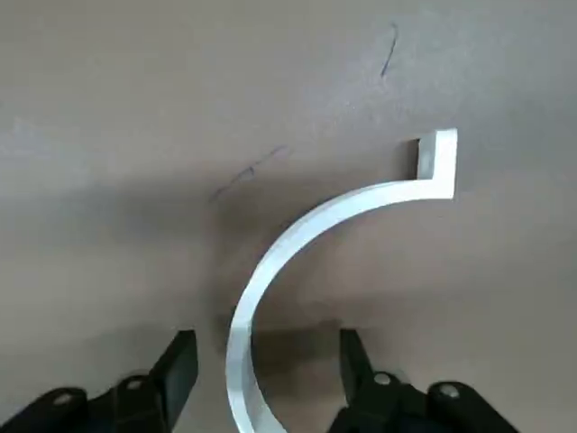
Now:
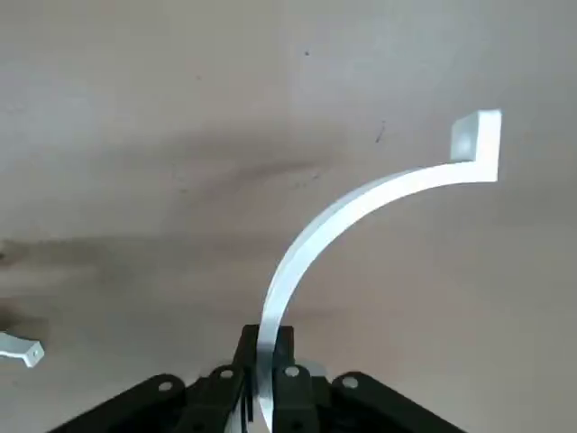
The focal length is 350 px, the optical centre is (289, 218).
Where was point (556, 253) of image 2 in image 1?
out of view
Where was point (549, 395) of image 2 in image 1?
out of view
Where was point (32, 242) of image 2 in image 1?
out of view
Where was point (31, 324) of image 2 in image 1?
out of view
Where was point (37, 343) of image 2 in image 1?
out of view
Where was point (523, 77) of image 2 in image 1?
out of view
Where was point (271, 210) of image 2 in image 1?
[152, 256]
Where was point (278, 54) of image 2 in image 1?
out of view
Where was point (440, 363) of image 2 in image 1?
out of view
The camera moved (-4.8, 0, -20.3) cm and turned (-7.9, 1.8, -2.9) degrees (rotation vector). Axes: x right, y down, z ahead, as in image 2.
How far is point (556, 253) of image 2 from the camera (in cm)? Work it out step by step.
Match in image 1: out of view, so can't triangulate
Depth ≈ 36.4 cm
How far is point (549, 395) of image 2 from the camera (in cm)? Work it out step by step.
Match in image 1: out of view, so can't triangulate
Depth ≈ 42.2 cm
